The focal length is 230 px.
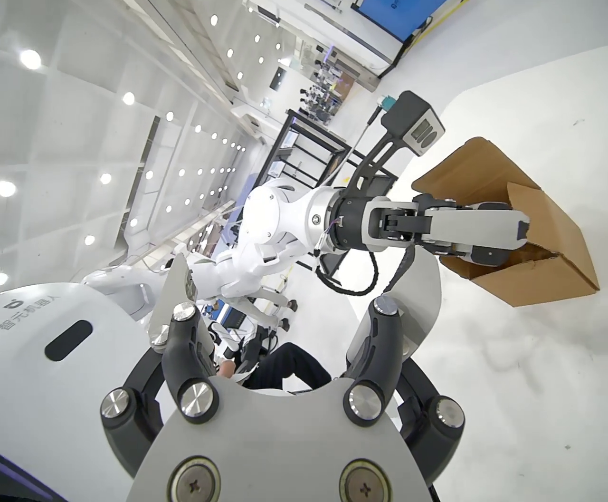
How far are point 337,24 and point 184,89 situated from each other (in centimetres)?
291.2

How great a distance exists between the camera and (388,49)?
3.43m

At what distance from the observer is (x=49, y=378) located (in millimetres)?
235

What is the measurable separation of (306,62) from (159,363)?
20.618 feet

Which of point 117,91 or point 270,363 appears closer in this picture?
point 270,363

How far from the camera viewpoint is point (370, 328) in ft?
0.26

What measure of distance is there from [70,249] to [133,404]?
484.0 centimetres

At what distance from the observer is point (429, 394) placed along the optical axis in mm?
79

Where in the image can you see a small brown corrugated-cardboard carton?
[555, 237]

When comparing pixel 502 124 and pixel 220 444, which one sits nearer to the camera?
pixel 220 444

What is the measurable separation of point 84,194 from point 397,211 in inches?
178.57

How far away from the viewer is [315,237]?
251 millimetres

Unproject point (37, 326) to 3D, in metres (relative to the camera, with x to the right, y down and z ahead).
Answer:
(-0.302, 0.092, 0.258)

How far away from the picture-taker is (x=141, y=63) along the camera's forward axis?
315.4cm

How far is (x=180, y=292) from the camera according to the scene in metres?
0.10

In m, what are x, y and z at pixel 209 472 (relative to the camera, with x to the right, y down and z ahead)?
(-0.018, 0.049, 0.048)

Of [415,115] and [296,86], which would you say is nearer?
[415,115]

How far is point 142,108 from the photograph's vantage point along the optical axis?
3.55m
